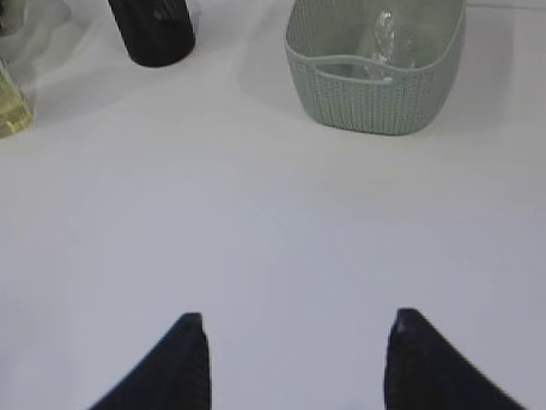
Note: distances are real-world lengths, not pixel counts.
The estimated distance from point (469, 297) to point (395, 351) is 14.8 in.
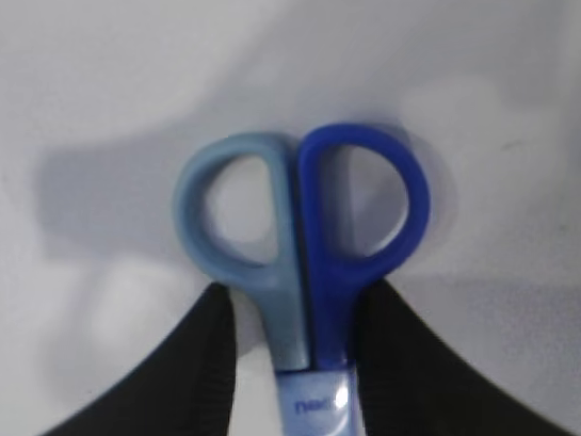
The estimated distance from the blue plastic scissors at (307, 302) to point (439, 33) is 2.4 in.
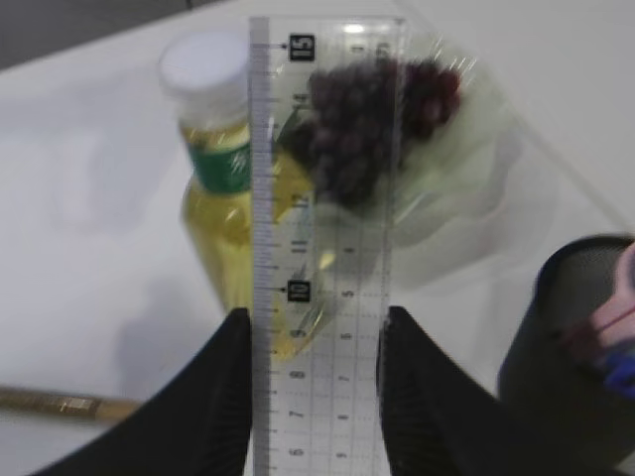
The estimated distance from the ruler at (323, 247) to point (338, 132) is 1.0 in.
